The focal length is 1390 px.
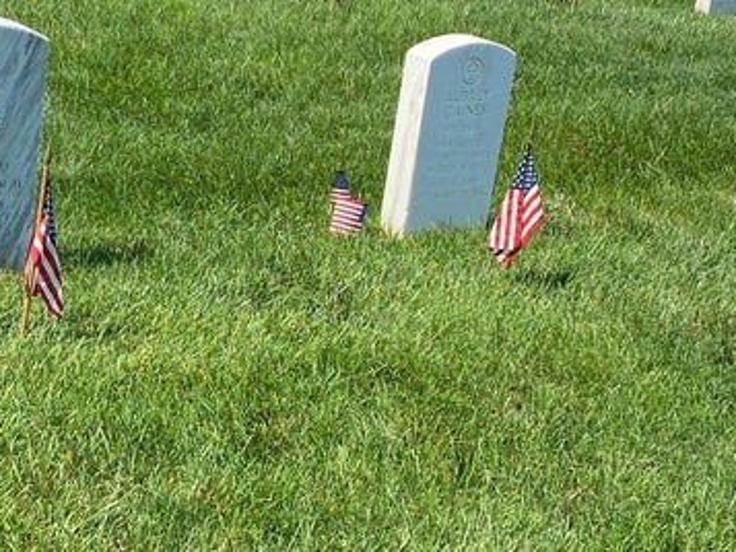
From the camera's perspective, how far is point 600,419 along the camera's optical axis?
16.9ft

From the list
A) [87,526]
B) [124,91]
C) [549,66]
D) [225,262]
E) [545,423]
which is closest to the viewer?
[87,526]

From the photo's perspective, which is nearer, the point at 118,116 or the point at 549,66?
the point at 118,116

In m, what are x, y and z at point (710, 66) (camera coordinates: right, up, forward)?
(2.96, 1.82, 12.43)

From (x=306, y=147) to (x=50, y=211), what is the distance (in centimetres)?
380

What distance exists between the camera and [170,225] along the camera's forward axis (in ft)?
22.4

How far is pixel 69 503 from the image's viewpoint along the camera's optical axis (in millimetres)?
4019

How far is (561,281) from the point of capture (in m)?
6.78

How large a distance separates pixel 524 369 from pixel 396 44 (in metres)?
6.16

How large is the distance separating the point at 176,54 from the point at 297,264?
3.93m

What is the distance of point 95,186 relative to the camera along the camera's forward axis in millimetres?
7277

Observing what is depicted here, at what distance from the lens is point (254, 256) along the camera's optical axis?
644cm

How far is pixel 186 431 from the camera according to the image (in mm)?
4514

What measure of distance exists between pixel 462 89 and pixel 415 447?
3025 millimetres

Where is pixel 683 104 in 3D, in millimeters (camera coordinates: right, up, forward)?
(2429, 1333, 11033)

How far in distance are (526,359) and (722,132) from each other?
5.46m

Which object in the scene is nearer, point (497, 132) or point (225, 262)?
point (225, 262)

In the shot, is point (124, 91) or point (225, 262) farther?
point (124, 91)

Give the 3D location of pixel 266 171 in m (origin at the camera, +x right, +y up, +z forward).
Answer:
(-0.58, 0.60, 7.97)

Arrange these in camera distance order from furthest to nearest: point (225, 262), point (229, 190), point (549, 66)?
1. point (549, 66)
2. point (229, 190)
3. point (225, 262)

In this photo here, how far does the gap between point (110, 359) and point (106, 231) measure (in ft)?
5.75

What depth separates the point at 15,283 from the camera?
568cm

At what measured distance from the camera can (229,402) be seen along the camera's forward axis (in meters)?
4.76
